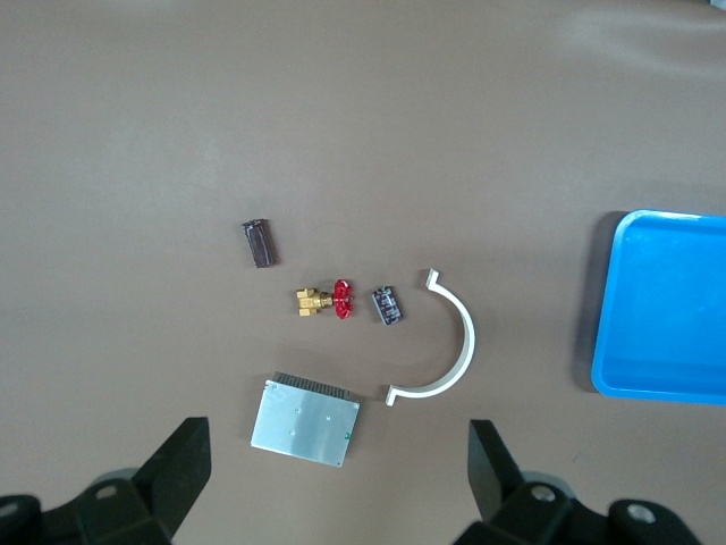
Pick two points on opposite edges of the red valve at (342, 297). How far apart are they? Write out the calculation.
Physical size ≈ 5.0 cm
Edges: (342, 279), (342, 318)
Size in pixels = 318 - 279 = 39 px
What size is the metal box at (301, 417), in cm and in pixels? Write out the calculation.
Physical size ≈ 12.8 cm
Edges: (260, 407), (351, 431)
Size in pixels = √((351 - 260)² + (431 - 407)²) = 94 px
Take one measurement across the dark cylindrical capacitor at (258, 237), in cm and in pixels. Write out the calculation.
Physical size ≈ 6.1 cm
Edges: (254, 220), (266, 265)
Size in pixels = √((266 - 254)² + (265 - 220)²) = 47 px
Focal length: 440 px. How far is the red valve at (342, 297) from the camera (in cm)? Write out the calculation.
Depth = focal length · physical size / size in pixels = 440 · 5.0 / 39 = 56.4 cm
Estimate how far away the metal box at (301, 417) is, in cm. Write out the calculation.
Depth = focal length · physical size / size in pixels = 440 · 12.8 / 94 = 59.9 cm
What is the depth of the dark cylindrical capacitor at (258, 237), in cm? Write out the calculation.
Depth = focal length · physical size / size in pixels = 440 · 6.1 / 47 = 57.1 cm
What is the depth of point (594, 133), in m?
0.595
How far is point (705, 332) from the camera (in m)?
0.637
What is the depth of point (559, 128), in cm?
59.3
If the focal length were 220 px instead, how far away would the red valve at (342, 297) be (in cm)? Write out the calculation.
Depth = focal length · physical size / size in pixels = 220 · 5.0 / 39 = 28.2 cm
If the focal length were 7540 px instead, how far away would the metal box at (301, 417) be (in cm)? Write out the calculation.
Depth = focal length · physical size / size in pixels = 7540 · 12.8 / 94 = 1026.7 cm
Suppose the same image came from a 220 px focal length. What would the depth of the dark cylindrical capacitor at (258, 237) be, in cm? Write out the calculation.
Depth = focal length · physical size / size in pixels = 220 · 6.1 / 47 = 28.6 cm
